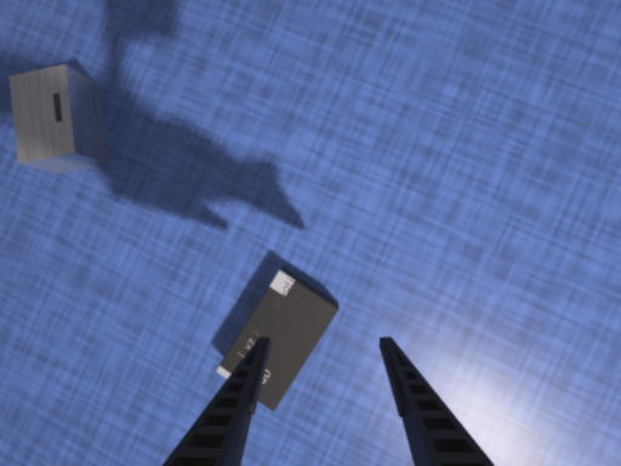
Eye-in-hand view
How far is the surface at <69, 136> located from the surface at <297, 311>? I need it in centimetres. around 21.3 centimeters
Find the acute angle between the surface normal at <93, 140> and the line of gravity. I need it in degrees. around 90°
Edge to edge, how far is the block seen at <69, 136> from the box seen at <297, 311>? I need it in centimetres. around 17.4 centimeters
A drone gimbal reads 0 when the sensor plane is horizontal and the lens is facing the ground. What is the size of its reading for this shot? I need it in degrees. around 5°
